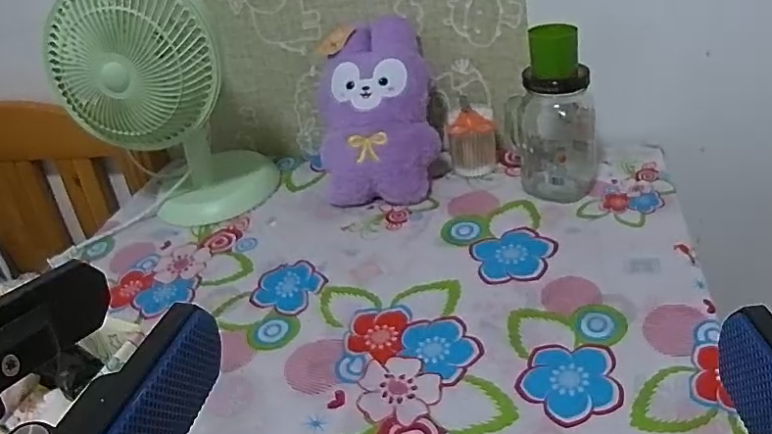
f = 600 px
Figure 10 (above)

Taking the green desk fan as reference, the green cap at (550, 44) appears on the right side in the photo.
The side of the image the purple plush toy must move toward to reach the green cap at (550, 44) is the right.
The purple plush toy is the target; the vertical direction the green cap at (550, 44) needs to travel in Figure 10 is down.
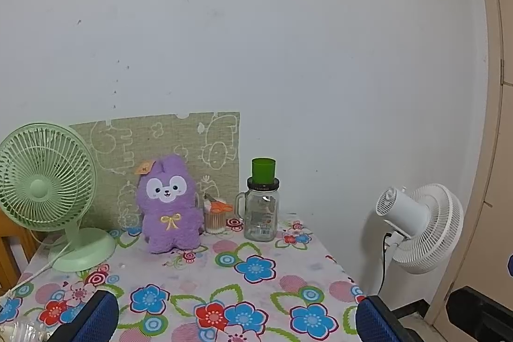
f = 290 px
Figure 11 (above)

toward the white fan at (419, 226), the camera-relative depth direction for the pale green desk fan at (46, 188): farther
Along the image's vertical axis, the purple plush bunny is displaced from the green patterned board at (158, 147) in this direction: down.
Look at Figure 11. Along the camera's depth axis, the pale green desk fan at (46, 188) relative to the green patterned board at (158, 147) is closer.
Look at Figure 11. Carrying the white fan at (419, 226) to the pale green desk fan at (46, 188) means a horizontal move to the left in the frame.
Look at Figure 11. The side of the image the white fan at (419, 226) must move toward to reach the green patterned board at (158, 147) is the left.
